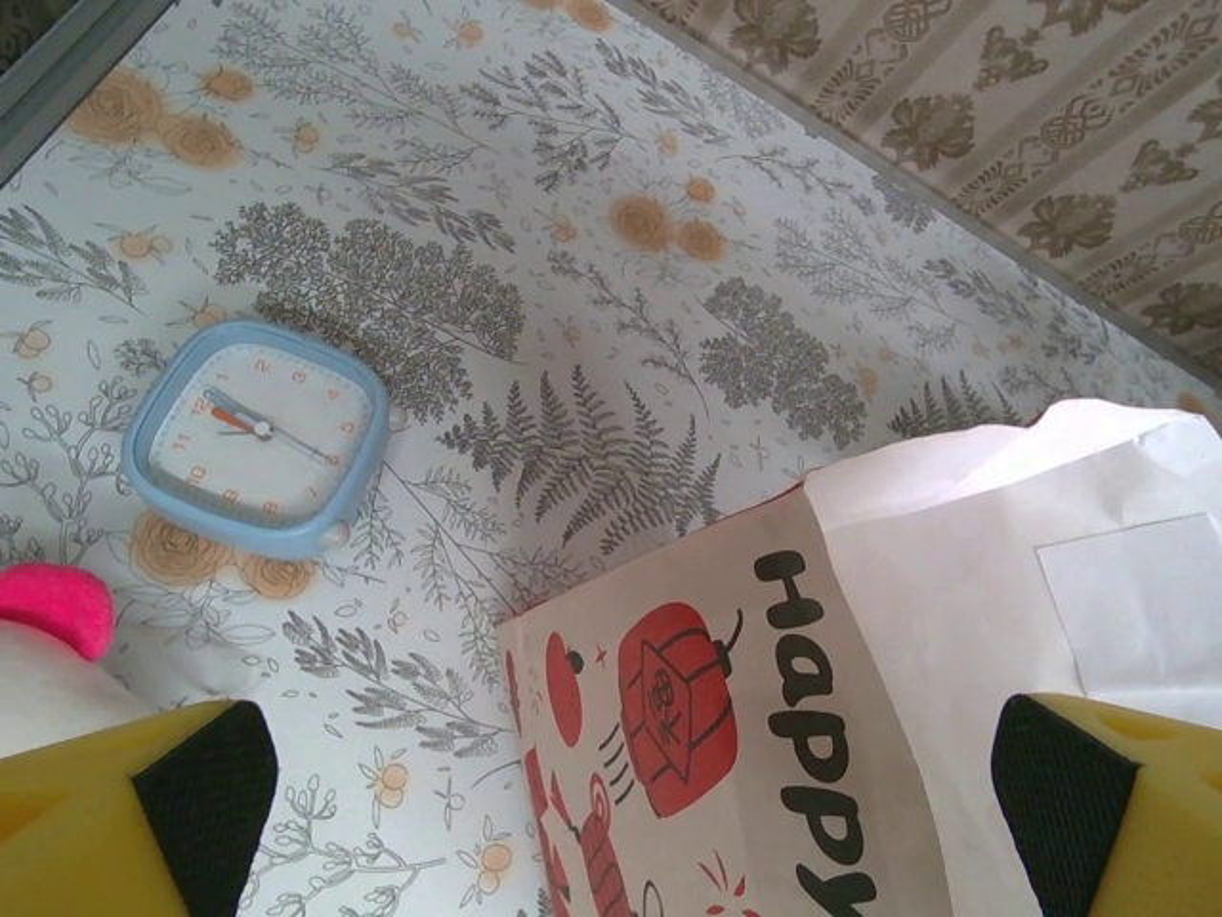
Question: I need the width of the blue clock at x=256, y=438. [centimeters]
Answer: 9.3 cm.

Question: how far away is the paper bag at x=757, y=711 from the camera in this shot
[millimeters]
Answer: 140 mm.

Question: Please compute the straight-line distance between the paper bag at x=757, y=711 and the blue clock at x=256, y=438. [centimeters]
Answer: 25.2 cm.

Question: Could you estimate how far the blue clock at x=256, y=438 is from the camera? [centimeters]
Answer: 31.0 cm.

